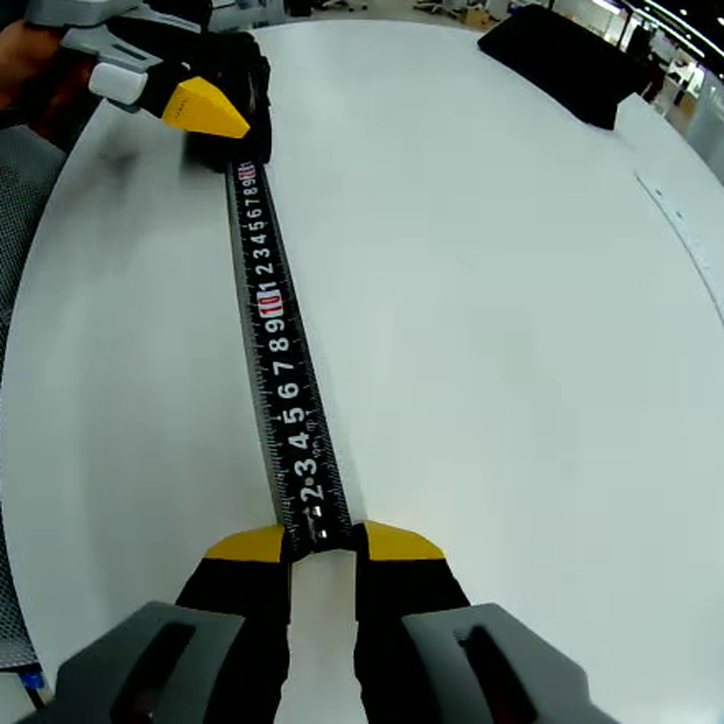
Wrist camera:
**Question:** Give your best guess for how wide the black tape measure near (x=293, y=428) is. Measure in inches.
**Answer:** 0.9

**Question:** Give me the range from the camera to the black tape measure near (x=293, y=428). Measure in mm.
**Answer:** 119

